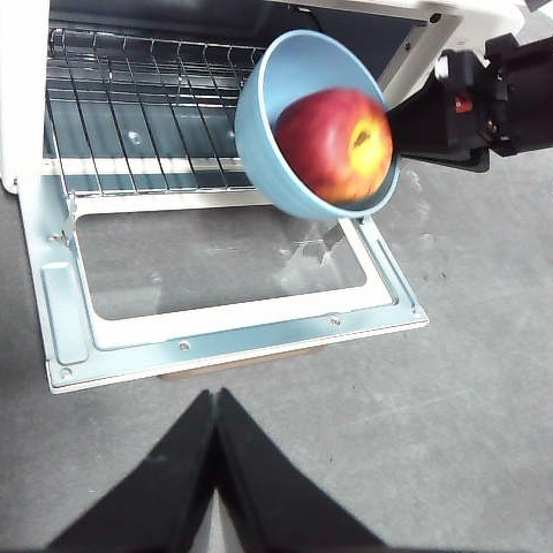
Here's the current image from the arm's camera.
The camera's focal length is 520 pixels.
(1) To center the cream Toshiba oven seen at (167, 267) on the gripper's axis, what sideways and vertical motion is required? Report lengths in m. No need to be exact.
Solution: To line the gripper up with the cream Toshiba oven seen at (167, 267) in its own frame, it should move 0.04 meters to the left and 0.07 meters down.
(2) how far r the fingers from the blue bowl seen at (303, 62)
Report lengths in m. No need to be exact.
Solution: About 0.32 meters from the blue bowl seen at (303, 62).
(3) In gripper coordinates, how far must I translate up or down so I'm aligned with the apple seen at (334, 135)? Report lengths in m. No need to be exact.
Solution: In the end effector's frame, the vertical correction needed to align with the apple seen at (334, 135) is 0.04 meters up.
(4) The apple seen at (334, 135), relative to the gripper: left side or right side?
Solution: I'm going with right.
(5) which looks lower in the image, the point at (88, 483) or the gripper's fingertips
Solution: In the image, the point at (88, 483) appears lower than the gripper's fingertips.
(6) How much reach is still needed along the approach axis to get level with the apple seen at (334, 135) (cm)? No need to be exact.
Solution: Approx. 25 centimeters.
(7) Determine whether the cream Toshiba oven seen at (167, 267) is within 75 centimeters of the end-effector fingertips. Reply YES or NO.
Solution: YES
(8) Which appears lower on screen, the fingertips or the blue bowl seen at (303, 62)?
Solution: The fingertips are lower in the frame.
